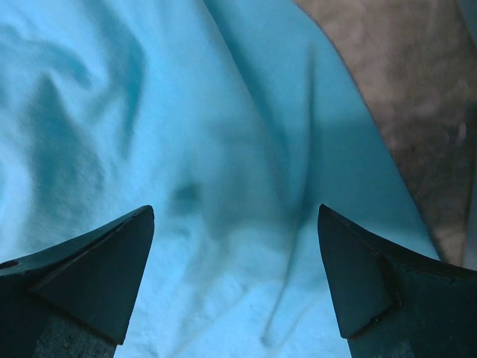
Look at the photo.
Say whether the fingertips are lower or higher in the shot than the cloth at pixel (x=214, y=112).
Lower.
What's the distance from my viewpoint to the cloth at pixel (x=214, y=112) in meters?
0.144 m.
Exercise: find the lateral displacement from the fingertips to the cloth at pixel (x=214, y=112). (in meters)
0.010 m left.
